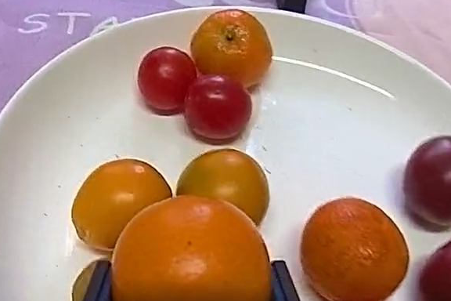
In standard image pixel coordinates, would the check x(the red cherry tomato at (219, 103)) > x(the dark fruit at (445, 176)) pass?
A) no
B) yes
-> A) no
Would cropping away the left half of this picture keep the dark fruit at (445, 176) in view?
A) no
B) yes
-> B) yes
